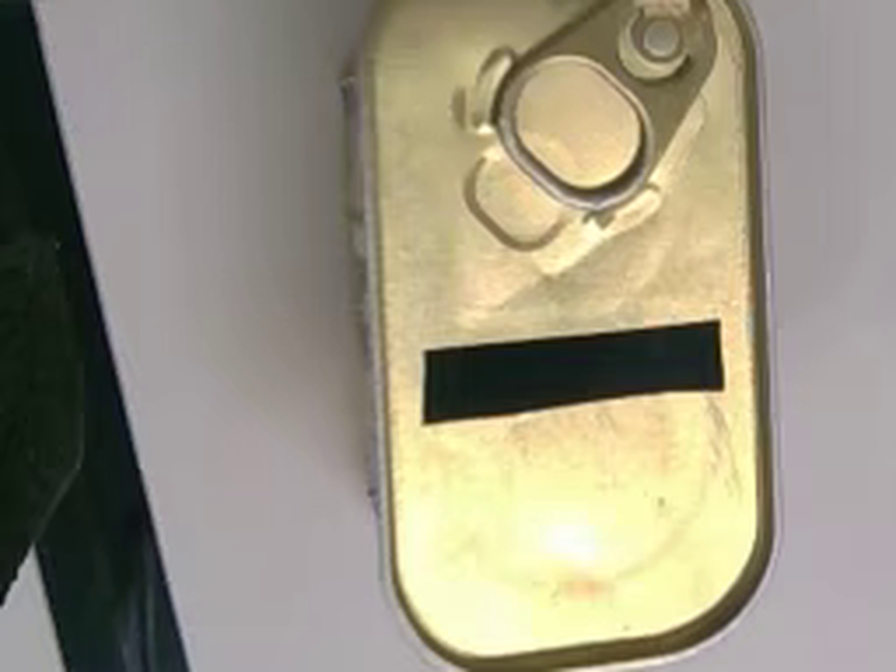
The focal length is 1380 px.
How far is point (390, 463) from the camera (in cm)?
18.0
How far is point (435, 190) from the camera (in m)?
0.180
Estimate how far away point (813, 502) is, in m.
0.254
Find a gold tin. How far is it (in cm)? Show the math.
Pixel: (554, 92)
Endpoints: (366, 313), (764, 298)
Span in the image = √((764 − 366)² + (313 − 298)²) = 398 px
Physical span ≈ 5.4 cm
Depth = focal length × physical span ÷ span in the image = 1380 × 5.4 ÷ 398 = 18.7 cm
